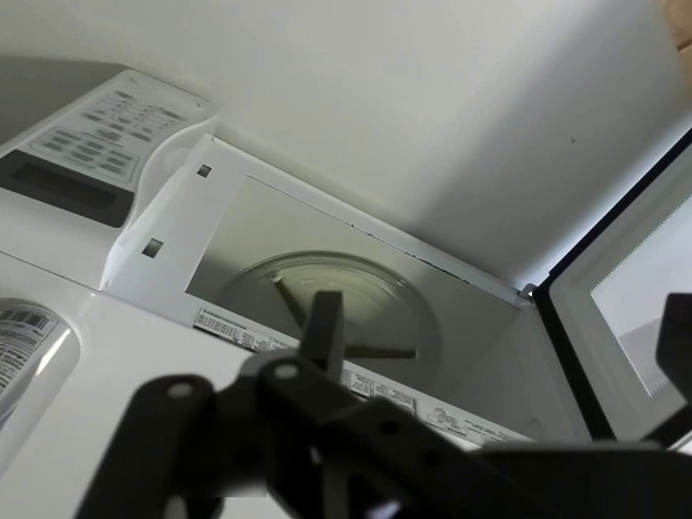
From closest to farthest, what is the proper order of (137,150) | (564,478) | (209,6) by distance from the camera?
(564,478)
(137,150)
(209,6)

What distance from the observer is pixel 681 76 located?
22.53 inches

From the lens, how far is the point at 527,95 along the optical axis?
0.595 m

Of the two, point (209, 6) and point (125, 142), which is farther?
point (209, 6)

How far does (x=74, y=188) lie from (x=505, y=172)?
17.12 inches

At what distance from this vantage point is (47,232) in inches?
13.69

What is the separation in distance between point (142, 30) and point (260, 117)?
137mm

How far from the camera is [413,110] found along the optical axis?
2.009ft

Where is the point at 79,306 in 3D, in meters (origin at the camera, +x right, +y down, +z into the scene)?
(-0.160, 0.028, 0.369)

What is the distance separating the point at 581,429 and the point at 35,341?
42.5 cm

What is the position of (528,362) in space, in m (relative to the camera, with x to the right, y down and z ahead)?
(0.195, 0.110, 0.621)

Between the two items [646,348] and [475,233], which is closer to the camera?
[646,348]

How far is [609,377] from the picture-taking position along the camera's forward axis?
0.513 m

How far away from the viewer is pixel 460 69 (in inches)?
23.11

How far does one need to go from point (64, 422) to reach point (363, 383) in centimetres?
20.3

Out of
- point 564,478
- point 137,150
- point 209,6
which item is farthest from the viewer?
point 209,6

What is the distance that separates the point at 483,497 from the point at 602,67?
1.969 ft

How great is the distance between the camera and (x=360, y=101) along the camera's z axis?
61.1 centimetres

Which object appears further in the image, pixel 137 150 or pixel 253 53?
pixel 253 53

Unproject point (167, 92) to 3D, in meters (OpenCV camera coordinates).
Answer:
(-0.167, -0.158, 0.567)

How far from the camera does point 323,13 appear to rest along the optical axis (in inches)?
22.46

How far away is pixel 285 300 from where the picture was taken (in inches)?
27.18

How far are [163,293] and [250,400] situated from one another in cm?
28.7
